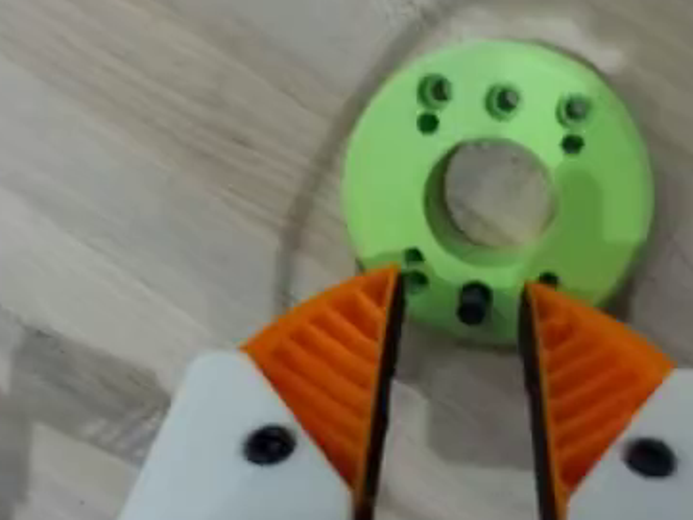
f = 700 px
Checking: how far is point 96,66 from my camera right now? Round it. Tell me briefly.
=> From the lens, point 96,66 is about 25 cm away.
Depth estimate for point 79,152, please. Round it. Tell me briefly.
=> The distance between the lens and point 79,152 is 26 cm.
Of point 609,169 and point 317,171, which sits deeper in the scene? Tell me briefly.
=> Between point 609,169 and point 317,171, the greater distance from the camera belongs to point 317,171.
